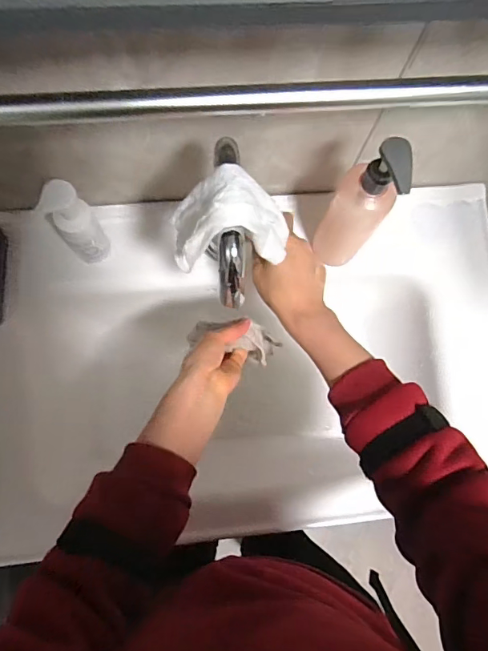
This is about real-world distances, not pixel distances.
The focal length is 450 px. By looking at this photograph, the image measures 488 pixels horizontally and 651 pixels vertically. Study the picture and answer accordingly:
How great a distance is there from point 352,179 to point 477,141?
214mm

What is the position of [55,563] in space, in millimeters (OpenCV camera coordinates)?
(-143, 182, 325)

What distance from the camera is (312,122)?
0.537 meters

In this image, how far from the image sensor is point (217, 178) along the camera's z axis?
39.9 cm

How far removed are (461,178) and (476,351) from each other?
262 mm

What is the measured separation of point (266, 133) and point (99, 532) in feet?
1.504

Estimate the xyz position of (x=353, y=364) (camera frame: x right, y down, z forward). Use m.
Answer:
(0.104, 0.039, 0.422)

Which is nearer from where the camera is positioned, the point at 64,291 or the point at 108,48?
the point at 108,48

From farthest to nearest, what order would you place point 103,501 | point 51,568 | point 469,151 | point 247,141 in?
point 469,151 > point 247,141 > point 103,501 > point 51,568

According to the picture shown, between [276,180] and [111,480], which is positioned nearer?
[111,480]

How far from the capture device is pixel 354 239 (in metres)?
0.587

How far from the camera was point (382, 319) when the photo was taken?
815mm

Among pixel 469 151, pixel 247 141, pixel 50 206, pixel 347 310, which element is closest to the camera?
pixel 50 206

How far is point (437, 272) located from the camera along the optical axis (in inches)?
28.59

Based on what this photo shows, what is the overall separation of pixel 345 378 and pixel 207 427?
14.3 cm

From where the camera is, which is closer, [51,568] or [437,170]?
[51,568]

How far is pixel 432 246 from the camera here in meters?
0.729

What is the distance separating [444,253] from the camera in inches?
28.17

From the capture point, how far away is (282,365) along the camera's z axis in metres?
0.725

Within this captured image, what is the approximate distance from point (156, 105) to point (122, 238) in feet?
0.943

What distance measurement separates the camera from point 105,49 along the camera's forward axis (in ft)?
1.363

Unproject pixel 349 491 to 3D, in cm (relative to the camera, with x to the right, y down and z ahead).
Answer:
(13.4, 21.1, 54.8)

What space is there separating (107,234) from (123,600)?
0.476 meters
